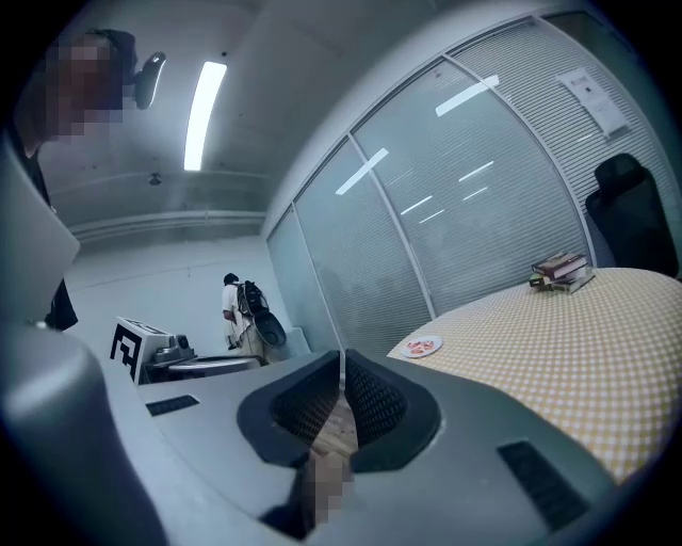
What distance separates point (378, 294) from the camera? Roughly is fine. 1.33 meters
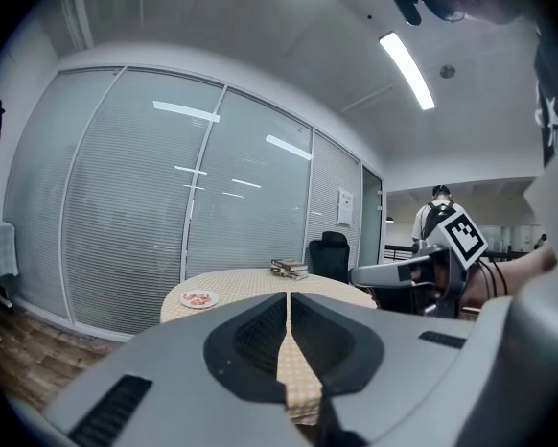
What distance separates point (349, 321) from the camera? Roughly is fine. 0.07 meters
